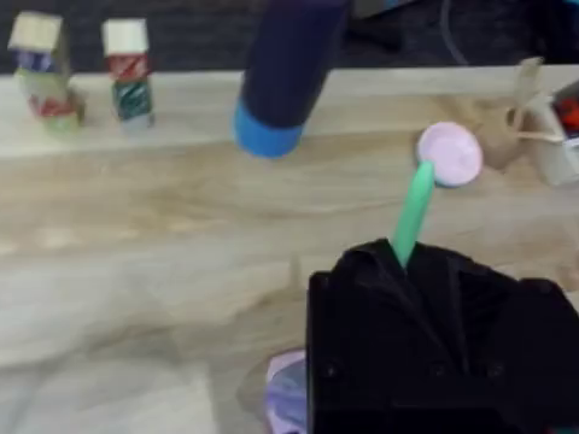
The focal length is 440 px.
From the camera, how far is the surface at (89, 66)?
140.4 centimetres.

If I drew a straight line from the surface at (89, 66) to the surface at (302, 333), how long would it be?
It's about 131.3 centimetres.

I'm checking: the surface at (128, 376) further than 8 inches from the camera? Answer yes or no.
Yes

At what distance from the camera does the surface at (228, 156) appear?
The depth is 46.6 centimetres.

